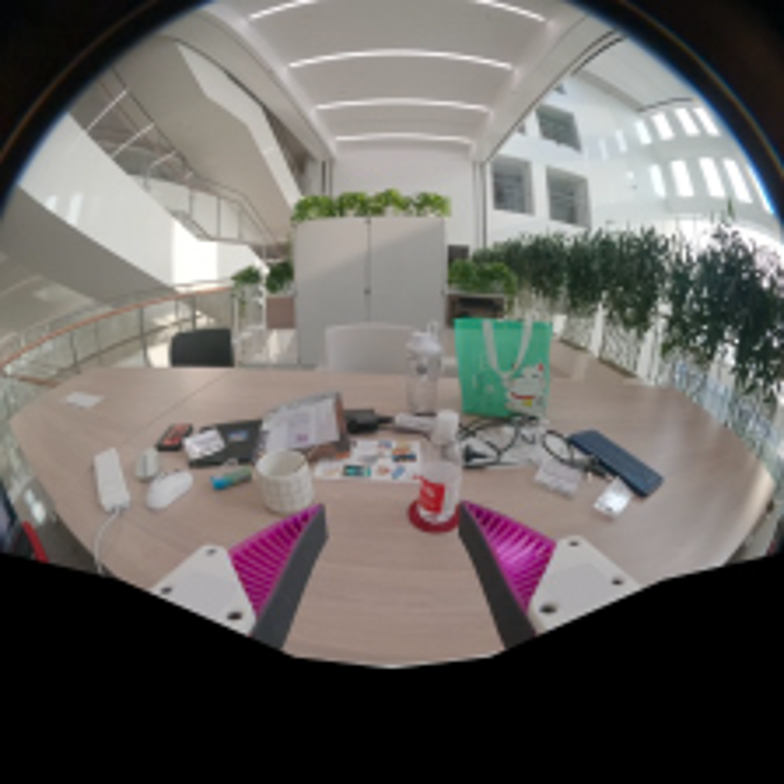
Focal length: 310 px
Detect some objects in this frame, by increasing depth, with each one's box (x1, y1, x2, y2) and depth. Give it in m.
1. white computer mouse: [147, 469, 192, 511], 0.413 m
2. white textured mug: [256, 452, 315, 514], 0.419 m
3. teal marker: [210, 466, 252, 490], 0.492 m
4. black cable: [542, 430, 609, 480], 0.542 m
5. black cable: [458, 413, 536, 469], 0.584 m
6. sticker sheet: [315, 441, 420, 483], 0.600 m
7. clear plastic bottle: [406, 322, 441, 416], 0.708 m
8. green tote bag: [455, 318, 553, 416], 0.722 m
9. white chair: [322, 322, 416, 374], 1.179 m
10. white cabinet: [294, 217, 448, 364], 2.803 m

